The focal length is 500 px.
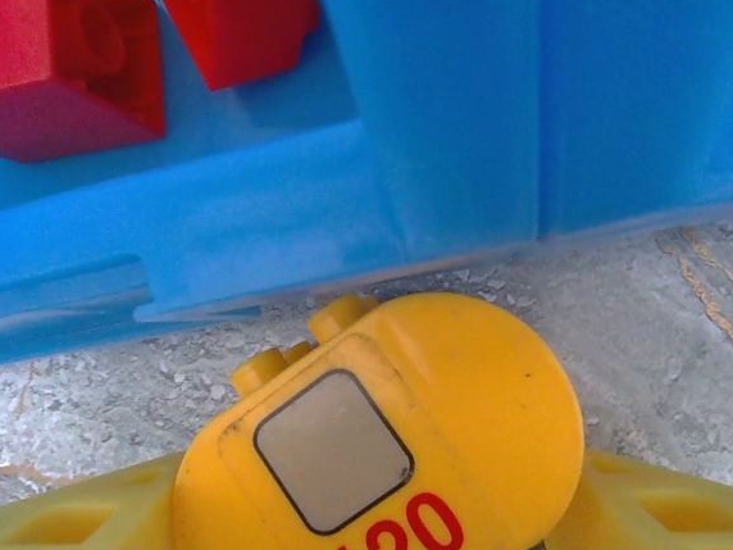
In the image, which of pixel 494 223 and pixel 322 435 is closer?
pixel 494 223

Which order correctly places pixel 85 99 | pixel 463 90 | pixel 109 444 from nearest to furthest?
1. pixel 463 90
2. pixel 85 99
3. pixel 109 444

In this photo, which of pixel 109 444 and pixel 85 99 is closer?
pixel 85 99

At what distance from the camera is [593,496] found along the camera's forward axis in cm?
7.1

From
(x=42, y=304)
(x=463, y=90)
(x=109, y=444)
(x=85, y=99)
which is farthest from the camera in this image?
(x=109, y=444)

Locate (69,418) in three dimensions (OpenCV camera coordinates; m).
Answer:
(-0.069, 0.033, 0.115)

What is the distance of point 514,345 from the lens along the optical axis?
0.067 meters

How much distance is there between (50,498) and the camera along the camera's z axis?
72mm

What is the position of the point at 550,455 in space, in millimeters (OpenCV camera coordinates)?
(24, 24, 65)

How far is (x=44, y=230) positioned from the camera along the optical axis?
0.052 m

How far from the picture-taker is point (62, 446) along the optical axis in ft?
0.376

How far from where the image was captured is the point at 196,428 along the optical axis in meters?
0.109

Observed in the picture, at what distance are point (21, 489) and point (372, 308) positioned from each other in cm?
10.1

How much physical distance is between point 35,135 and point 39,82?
0.023 m

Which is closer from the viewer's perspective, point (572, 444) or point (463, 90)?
point (463, 90)

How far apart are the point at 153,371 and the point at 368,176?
8.7 cm

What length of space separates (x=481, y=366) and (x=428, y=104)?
1.65 inches

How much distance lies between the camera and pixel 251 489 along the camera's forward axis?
72mm

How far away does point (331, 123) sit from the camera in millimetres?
104

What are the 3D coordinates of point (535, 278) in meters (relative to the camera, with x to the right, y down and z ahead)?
(0.033, 0.001, 0.097)

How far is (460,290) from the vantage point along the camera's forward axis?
0.327 ft
